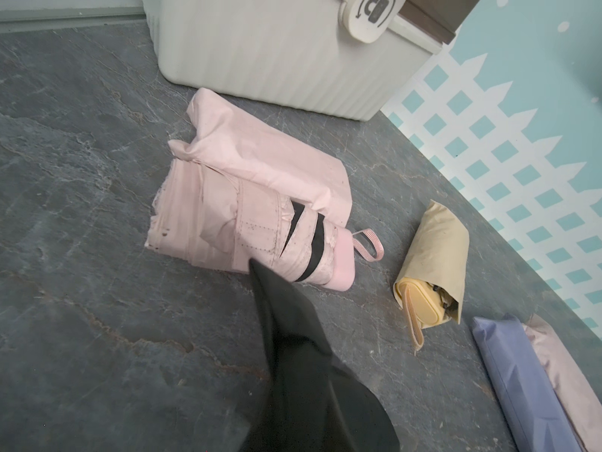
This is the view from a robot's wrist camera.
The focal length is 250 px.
[request] What is the distance between the camera and point (306, 288)?
A: 0.128 meters B: 0.076 meters C: 0.214 meters D: 0.045 meters
[reply] C
[request] How much distance separates the camera from point (333, 106)?
A: 1.560 meters B: 0.335 meters C: 0.559 meters D: 0.934 meters
[reply] B
[request] I'd like to know how much farther point (579, 158) is than point (314, 62) from where the camera is.
A: 0.341 meters B: 0.175 meters C: 0.664 meters
[reply] B
[request] Determine whether point (74, 176) or point (592, 150) is closer to the camera.
A: point (592, 150) B: point (74, 176)
[reply] B
[request] please estimate depth for point (51, 156)
A: 0.247 meters B: 0.099 meters C: 0.156 meters D: 0.062 meters
[reply] C
[request] I'm wondering how far point (51, 156) is from point (314, 62).
A: 0.233 meters B: 0.114 meters
[reply] A
